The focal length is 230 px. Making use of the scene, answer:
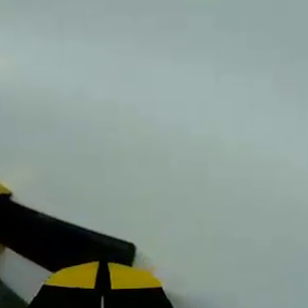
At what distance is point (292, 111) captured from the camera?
133mm

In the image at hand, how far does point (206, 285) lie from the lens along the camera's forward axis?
121mm

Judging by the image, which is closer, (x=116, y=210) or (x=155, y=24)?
(x=116, y=210)

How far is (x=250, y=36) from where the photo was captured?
5.86 inches

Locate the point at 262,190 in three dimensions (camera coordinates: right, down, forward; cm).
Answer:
(6.8, 2.2, 12.7)

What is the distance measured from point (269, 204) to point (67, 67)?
0.612ft

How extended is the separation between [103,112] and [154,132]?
41 millimetres

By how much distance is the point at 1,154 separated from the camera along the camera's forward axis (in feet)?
0.563

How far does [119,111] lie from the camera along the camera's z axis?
15.7 cm

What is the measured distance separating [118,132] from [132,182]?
0.118 ft

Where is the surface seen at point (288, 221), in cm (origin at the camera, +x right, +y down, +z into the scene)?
(8.6, 4.0, 12.0)

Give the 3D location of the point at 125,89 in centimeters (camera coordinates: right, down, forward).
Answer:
(-1.9, -4.7, 15.9)

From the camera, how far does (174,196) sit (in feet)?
0.449

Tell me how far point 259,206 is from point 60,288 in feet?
0.377

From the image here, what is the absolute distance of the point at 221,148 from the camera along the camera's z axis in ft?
0.452

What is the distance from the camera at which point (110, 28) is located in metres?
0.176

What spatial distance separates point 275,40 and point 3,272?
29.5cm

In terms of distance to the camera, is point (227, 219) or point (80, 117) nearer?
point (227, 219)

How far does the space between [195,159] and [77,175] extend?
0.266ft

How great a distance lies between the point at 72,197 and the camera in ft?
0.489

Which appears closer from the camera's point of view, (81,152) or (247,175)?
(247,175)
